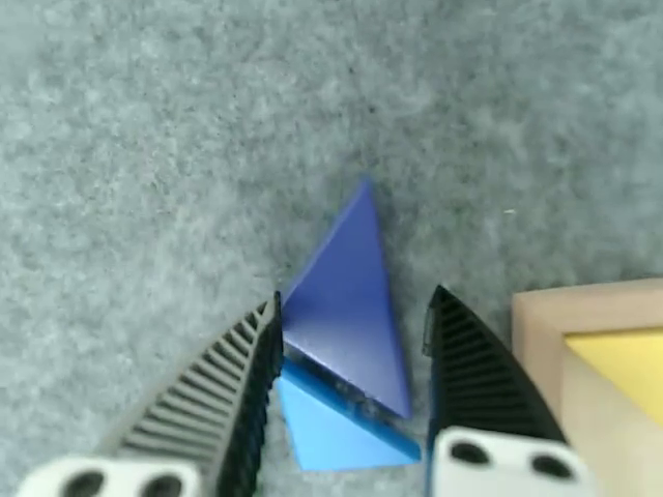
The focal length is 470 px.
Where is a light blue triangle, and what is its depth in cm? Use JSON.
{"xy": [332, 429], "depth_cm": 12.6}
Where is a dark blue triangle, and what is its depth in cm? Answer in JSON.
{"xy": [347, 312], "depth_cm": 11.8}
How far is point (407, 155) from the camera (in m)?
0.123
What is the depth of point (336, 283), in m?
0.117
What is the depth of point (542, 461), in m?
0.072
